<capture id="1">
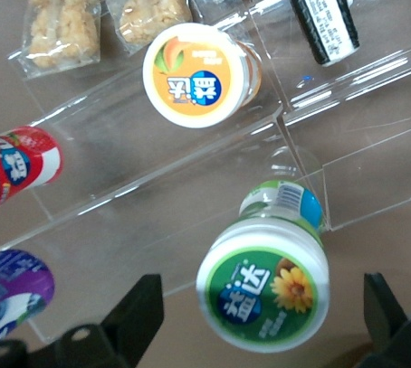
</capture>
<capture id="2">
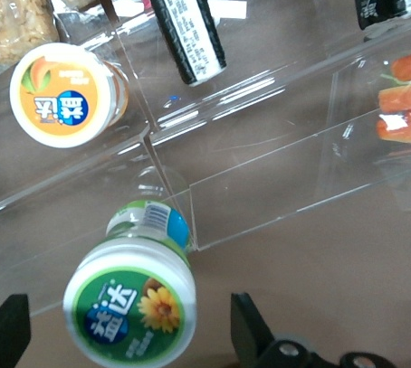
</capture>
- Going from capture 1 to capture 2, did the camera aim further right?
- Yes.
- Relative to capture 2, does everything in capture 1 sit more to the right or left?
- Right.
